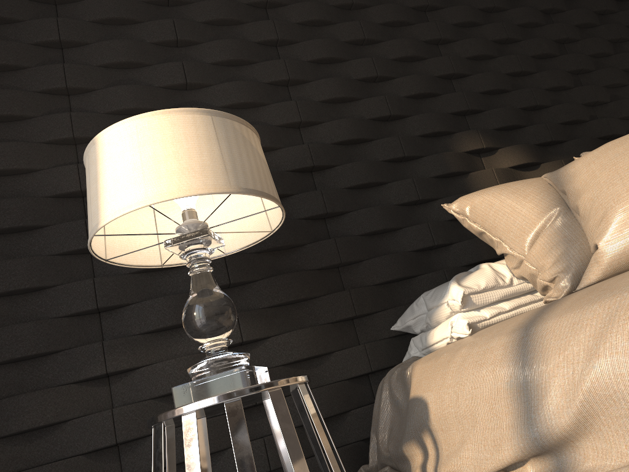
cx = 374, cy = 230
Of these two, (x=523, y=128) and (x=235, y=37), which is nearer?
(x=235, y=37)

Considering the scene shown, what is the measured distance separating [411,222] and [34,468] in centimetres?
145

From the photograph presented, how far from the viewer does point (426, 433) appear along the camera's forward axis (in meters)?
1.40

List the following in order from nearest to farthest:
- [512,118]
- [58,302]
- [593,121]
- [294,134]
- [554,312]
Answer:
1. [554,312]
2. [58,302]
3. [294,134]
4. [512,118]
5. [593,121]

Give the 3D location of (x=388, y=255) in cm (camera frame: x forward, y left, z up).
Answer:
(203, -5, -10)

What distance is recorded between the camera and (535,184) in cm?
164

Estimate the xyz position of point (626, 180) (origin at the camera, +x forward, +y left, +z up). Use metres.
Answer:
(1.25, -0.58, 0.12)

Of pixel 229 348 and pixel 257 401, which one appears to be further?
pixel 229 348

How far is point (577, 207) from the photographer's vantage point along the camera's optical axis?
1.40 metres

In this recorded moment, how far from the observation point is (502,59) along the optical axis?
268 centimetres

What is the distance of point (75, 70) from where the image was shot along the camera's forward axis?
1.90m

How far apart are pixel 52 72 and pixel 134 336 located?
3.19ft

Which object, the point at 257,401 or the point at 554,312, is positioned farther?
the point at 257,401

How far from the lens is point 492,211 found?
1656 millimetres

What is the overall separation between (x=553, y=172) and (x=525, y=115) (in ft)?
3.77

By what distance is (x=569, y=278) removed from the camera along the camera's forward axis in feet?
4.47

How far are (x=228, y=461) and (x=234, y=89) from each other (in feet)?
4.35

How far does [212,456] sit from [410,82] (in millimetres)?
1680

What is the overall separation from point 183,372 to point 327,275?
0.59 m

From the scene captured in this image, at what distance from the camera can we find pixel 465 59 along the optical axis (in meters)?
2.60

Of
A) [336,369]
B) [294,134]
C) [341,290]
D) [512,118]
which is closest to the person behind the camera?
[336,369]

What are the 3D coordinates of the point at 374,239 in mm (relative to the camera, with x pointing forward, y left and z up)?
(2084, -2, -34)

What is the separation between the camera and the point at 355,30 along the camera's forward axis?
241 centimetres
